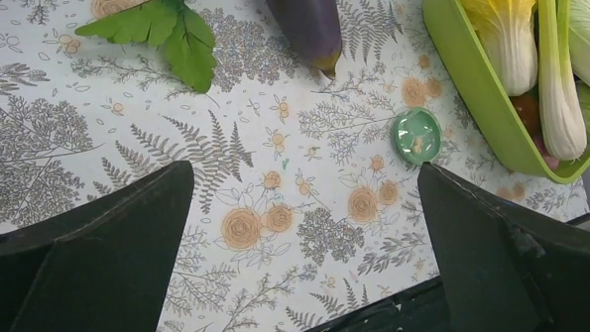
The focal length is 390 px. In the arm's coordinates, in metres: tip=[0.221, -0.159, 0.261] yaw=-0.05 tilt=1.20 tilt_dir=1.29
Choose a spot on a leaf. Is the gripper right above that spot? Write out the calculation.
Leaf: pixel (190, 42)
Where the gripper would land: (171, 204)
Offset right in the image ≈ 0.000 m
Offset up in the image ≈ 0.153 m
Image right, in the arm's axes = (cos(yaw), sin(yaw)) = (cos(-0.05), sin(-0.05)) = (0.999, -0.050)
Image up, in the arm's axes = (-sin(yaw), cos(yaw)) = (0.050, 0.999)
Move = offset right × image right + offset up × image up = 0.000 × (0.999, -0.050) + 0.153 × (0.050, 0.999) = (0.008, 0.153) m
New position = tip + move = (0.221, -0.159) + (0.008, 0.153) = (0.229, -0.006) m
Length of the move = √(0.008² + 0.153²) = 0.153 m
Lined up (within 0.02 m)? 0.153 ≥ 0.02, so no
